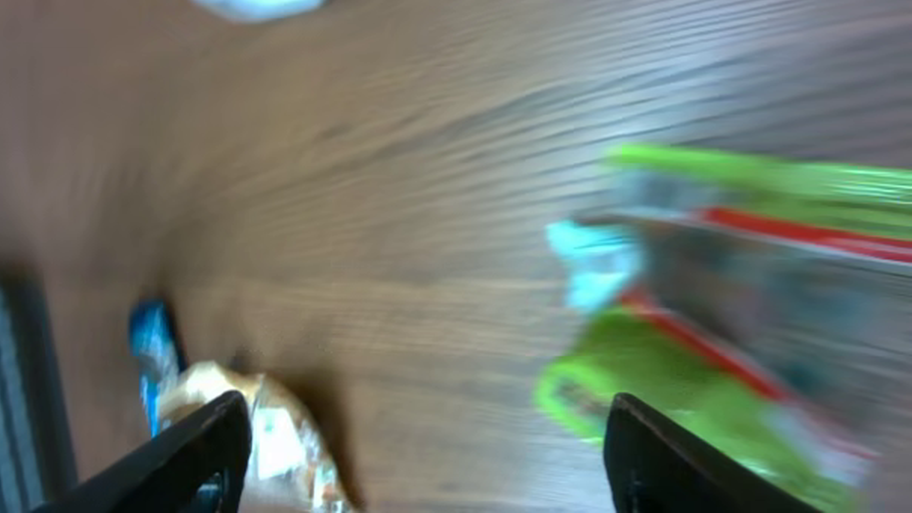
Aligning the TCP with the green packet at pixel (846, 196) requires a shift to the right.
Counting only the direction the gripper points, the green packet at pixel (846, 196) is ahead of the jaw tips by 0.157 m.
